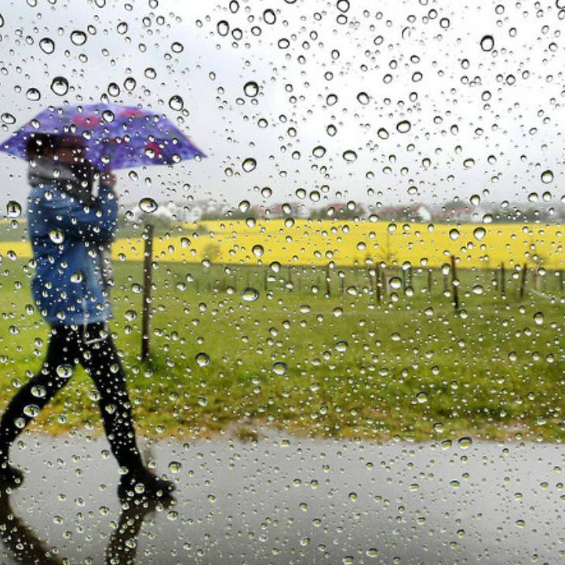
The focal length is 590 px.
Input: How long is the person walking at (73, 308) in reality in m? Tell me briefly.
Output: Taking its longest dimension, the person walking at (73, 308) measures about 1.69 m.
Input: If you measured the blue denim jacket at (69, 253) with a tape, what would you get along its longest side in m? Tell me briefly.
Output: From one end to the other, the blue denim jacket at (69, 253) is roughly 0.65 m.
